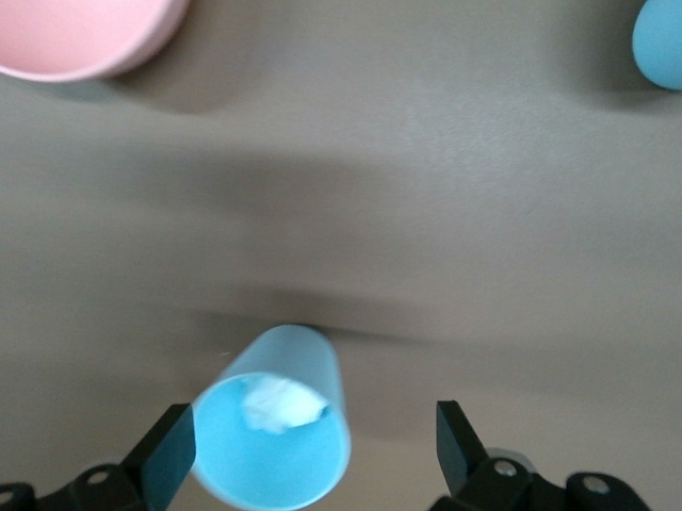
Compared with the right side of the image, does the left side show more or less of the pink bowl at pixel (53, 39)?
more
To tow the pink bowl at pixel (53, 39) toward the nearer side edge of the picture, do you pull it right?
no
